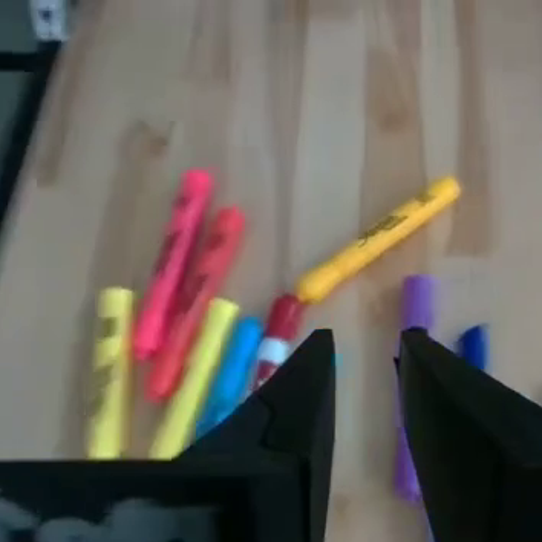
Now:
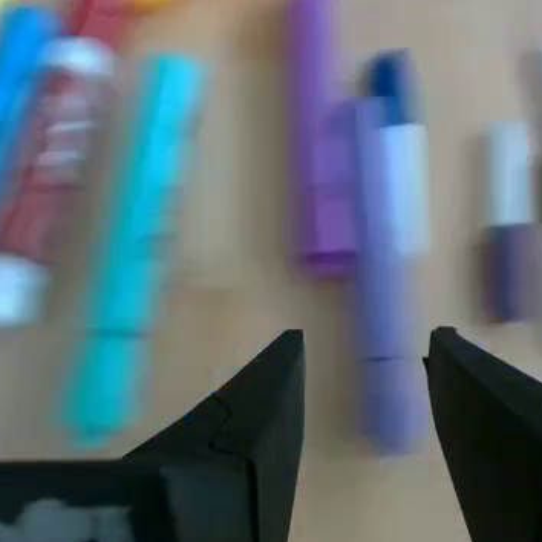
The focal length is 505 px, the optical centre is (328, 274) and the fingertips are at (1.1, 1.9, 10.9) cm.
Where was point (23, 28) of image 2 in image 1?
[246, 335]
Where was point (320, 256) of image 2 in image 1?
[405, 478]
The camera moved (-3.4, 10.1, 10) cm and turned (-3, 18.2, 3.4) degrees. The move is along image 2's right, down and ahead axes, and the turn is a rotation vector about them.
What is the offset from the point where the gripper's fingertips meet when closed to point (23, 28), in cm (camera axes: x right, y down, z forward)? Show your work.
Same point in image 1: (246, 335)
Lens distortion: small
With the camera's turn undone = (246, 335) rotated by (3, -18.2, -3.4) degrees = (71, 324)
Parallax in y = 324 − 28 = 296 px
Pixels from centre = 324 − 274 = 50 px
Depth = (focal length × move down − pixels from centre × move ahead) / parallax = (505 × 10.1 − 50 × 10) / 296 = (5100.5 − 500) / 296 = 4600.5 / 296 = 15.5 cm
Right of the camera ≈ -9.5 cm
Down from the camera ≈ -7.7 cm
Offset = (right, down, depth) − fingertips = (-9.5, -7.7, 15.5) − (1.1, 1.9, 10.9) = (-10.6, -9.6, 4.6) cm
Would the fingertips close on that exact spot? no
